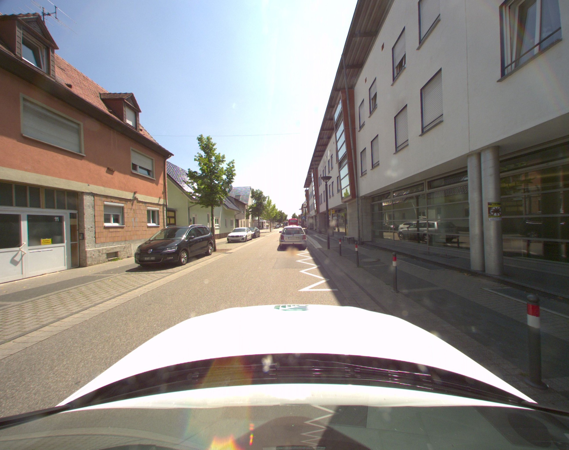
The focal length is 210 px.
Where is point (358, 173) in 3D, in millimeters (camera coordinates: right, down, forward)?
(4458, -3141, 13563)

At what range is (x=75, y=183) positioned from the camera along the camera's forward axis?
891 centimetres

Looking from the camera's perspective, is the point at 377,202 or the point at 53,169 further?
the point at 377,202

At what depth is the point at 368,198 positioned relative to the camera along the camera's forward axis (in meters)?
13.4

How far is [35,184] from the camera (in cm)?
753

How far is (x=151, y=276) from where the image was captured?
7.14m

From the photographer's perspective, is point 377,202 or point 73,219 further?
point 377,202

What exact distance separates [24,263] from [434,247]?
1469 centimetres

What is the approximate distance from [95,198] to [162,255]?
196 inches

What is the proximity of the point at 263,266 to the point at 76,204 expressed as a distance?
877cm

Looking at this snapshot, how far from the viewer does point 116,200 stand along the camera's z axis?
1108 cm

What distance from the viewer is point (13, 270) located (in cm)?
708

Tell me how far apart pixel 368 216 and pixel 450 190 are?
5283mm

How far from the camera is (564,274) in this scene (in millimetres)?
4413

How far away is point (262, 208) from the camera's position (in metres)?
32.1

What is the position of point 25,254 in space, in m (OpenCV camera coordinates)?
(-9.16, 1.05, 7.41)

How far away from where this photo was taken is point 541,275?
15.0ft

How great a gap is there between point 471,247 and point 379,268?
243 centimetres

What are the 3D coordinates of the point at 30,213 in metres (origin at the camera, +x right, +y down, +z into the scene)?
(-9.19, -0.37, 7.57)

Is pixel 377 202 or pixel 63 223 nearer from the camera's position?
pixel 63 223

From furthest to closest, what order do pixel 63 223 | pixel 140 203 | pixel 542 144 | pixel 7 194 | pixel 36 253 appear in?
pixel 140 203, pixel 63 223, pixel 36 253, pixel 7 194, pixel 542 144

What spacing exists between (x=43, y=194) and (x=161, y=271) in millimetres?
5313

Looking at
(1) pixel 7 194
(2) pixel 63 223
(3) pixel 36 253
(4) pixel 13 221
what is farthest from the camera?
(4) pixel 13 221
